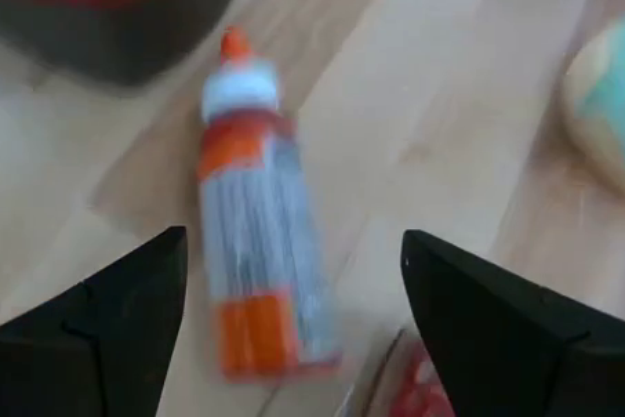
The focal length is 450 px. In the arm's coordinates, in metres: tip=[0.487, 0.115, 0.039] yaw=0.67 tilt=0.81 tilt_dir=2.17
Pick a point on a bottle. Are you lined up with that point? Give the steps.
Bottle: at (268, 283)
Where the gripper would land if lowered straight down: (287, 264)
Error right in the image ≈ -0.006 m
Error up in the image ≈ -0.006 m
Image right, in the arm's axes = (cos(yaw), sin(yaw)) = (cos(0.67), sin(0.67)) = (0.784, 0.621)
Image up, in the arm's axes = (-sin(yaw), cos(yaw)) = (-0.621, 0.784)
Move = error right · image right + error up · image up = -0.006 · (0.784, 0.621) + (-0.006) · (-0.621, 0.784) = (-0.001, -0.008) m
Target = tip + move = (0.487, 0.115) + (-0.001, -0.008) = (0.486, 0.107) m
Length of the move = √((-0.001)² + (-0.008)²) = 0.008 m
Lined up (within 0.02 m)? 0.008 < 0.02, so yes
